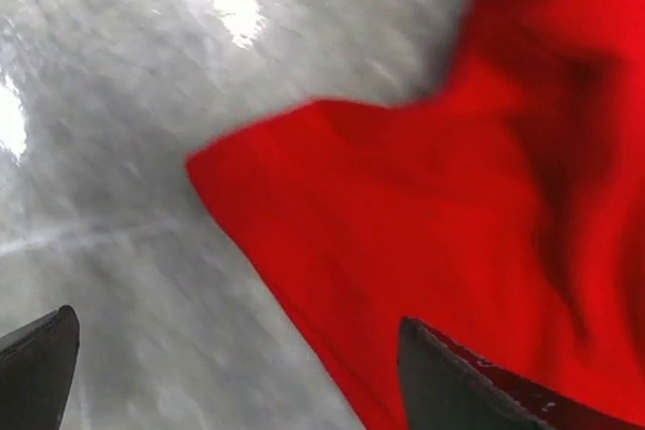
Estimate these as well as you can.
Operator: What's the remaining forward stroke to the red cloth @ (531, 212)? A rough figure will do.
Robot: 4 cm.
Operator: Is the red cloth on the left or right of the gripper as seen in the photo?
Robot: Right.
